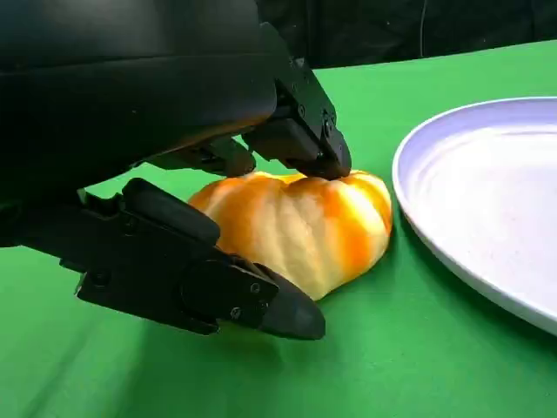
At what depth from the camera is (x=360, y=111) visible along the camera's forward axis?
1.045 ft

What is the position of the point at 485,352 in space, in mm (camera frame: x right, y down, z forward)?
(75, 53, 126)

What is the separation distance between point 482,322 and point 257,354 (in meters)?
0.091

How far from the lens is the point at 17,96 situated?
0.052 meters

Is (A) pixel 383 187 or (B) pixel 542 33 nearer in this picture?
(A) pixel 383 187

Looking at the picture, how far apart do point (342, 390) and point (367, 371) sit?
0.039 feet

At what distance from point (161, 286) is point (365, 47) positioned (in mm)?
789

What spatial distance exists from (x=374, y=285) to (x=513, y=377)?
0.197 ft

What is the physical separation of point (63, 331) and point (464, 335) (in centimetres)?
17.7

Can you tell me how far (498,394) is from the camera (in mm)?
115

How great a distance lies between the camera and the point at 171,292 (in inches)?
3.51

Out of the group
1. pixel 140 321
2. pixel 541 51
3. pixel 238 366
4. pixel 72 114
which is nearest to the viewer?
pixel 72 114

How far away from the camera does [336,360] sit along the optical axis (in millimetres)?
132

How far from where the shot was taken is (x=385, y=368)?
0.416 ft

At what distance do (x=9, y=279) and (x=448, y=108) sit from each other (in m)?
0.346

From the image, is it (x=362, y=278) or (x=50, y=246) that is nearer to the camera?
(x=50, y=246)

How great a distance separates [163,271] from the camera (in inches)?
3.44

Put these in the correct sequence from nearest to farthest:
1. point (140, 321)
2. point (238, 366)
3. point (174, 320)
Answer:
point (174, 320)
point (238, 366)
point (140, 321)

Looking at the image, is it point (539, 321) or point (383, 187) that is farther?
point (383, 187)

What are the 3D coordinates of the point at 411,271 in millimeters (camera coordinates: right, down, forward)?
(60, 29, 161)

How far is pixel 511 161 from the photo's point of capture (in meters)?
0.215

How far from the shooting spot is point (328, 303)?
15.3 centimetres

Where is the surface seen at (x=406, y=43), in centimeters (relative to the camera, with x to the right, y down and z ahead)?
(26.7, -36.1, 73.5)
